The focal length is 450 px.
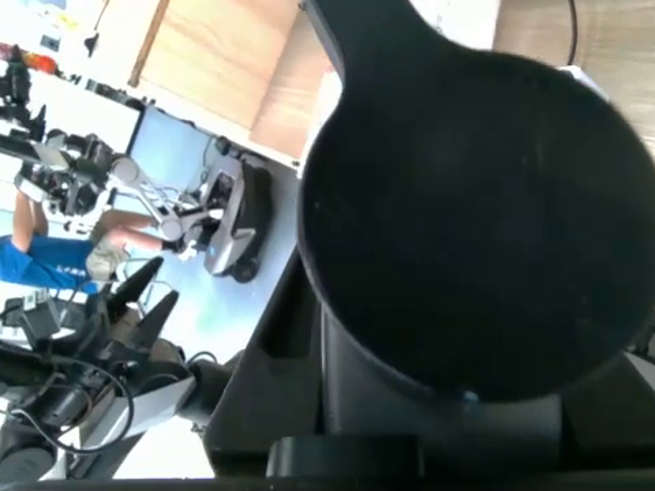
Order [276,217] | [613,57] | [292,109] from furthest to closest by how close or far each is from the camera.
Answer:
[276,217] > [292,109] > [613,57]

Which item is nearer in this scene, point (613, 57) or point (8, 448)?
point (613, 57)

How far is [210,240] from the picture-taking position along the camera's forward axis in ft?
7.544

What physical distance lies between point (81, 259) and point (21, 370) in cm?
261.3

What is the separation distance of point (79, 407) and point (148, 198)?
1.706 m

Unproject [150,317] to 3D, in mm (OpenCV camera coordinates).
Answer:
(-216, 89, 583)

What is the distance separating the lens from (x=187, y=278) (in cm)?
292.2

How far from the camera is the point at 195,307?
2.714 metres

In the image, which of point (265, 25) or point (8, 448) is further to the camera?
point (265, 25)

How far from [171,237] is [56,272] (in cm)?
103.1

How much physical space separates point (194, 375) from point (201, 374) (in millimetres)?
11

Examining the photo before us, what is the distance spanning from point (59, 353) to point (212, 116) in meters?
0.616

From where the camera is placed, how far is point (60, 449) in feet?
1.731

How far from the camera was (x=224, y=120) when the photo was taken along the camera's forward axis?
3.321 ft

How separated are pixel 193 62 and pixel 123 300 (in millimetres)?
563

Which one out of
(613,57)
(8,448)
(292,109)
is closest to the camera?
(613,57)

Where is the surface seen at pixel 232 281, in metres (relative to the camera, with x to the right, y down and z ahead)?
(-0.487, 0.189, 2.437)

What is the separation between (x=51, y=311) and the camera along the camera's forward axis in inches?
20.71

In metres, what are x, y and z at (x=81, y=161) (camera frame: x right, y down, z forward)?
(-0.969, -0.335, 1.890)

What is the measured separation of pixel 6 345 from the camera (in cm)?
50.6

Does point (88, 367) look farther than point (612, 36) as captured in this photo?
Yes

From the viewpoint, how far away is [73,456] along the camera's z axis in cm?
53.1

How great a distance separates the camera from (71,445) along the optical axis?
20.78 inches
